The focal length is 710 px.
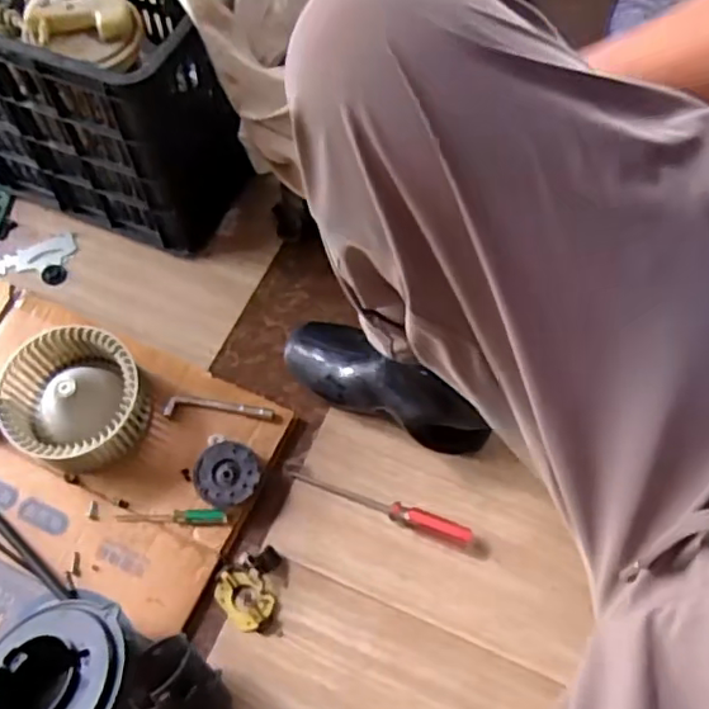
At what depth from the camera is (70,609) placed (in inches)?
25.70

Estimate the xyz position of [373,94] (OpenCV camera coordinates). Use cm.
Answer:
(0.8, -11.6, 32.2)

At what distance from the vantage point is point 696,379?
370mm

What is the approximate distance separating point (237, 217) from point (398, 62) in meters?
0.653

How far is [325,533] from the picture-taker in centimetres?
74.5

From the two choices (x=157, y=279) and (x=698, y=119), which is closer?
(x=698, y=119)

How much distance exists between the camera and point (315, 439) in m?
0.797

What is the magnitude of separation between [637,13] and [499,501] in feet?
2.296

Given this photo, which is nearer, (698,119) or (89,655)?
(698,119)

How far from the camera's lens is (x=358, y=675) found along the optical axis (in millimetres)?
679

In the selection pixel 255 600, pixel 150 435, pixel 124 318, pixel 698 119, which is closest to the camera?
pixel 698 119

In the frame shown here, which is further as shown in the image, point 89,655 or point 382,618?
point 382,618

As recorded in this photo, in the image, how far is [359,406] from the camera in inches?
29.93

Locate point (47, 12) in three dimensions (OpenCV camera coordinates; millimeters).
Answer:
(-312, -346, 714)

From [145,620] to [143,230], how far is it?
477mm

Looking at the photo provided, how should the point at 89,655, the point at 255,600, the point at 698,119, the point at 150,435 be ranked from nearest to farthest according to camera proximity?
the point at 698,119, the point at 89,655, the point at 255,600, the point at 150,435

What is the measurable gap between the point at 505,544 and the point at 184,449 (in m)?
0.354

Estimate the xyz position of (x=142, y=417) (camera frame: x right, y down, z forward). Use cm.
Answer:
(-23.6, 7.1, 78.1)

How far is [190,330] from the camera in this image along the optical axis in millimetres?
854

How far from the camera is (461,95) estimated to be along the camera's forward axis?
0.322 m

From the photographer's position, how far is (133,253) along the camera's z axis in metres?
0.900

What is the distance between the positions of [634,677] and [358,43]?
314 millimetres

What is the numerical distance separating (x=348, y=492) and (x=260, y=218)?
39.9 cm
